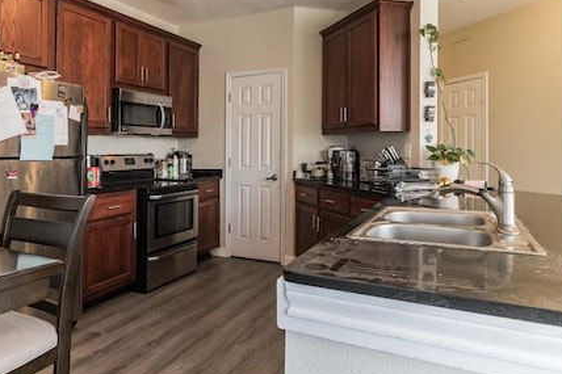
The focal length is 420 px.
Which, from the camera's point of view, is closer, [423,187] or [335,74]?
[423,187]

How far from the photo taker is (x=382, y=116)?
11.6ft

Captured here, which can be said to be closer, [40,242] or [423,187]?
[40,242]

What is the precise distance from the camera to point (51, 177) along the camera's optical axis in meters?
2.50

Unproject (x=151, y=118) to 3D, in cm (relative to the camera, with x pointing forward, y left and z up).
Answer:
(386, 123, 65)

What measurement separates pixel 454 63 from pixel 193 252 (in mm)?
3758

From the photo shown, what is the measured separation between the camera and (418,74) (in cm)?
345

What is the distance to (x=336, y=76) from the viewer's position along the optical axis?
4042 millimetres

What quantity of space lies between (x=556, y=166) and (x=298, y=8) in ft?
9.40

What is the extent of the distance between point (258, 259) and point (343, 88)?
1953mm

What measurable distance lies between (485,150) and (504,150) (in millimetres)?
216

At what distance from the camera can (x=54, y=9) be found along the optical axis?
286cm

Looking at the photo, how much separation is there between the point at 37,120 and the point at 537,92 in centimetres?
436

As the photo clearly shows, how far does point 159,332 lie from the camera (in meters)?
2.64

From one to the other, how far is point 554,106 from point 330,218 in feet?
7.90

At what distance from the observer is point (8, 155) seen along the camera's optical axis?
88.6 inches

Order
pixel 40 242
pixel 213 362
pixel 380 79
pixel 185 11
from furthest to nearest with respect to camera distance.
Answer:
pixel 185 11, pixel 380 79, pixel 213 362, pixel 40 242

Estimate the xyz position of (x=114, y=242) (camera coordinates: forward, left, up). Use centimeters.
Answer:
(310, 126, -42)

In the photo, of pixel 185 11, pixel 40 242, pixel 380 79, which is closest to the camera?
pixel 40 242

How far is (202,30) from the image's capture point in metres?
4.60

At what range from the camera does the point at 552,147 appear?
13.6 feet

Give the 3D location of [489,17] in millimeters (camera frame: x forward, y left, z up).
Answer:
(4616, -2213, 1824)

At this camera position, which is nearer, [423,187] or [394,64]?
[423,187]
